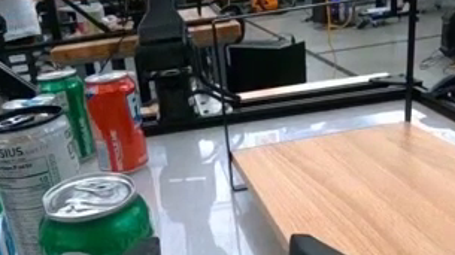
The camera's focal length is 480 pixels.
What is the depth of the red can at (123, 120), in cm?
60.0
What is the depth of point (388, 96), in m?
0.748
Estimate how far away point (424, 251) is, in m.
0.303
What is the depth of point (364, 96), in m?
0.749
